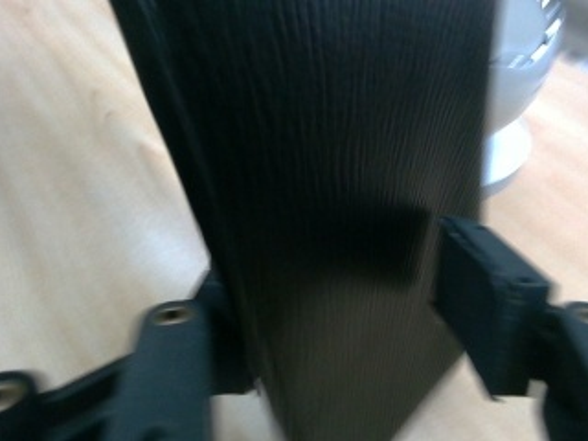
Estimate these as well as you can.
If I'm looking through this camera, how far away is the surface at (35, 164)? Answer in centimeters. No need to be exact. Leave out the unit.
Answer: 23
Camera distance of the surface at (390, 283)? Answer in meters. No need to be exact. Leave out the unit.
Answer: 0.10
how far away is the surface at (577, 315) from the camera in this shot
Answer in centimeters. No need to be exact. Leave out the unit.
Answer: 6
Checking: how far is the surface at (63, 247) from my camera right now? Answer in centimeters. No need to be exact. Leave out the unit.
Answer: 20
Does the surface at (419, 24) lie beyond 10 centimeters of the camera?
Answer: No
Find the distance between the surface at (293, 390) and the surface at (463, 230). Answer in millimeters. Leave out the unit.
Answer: 52
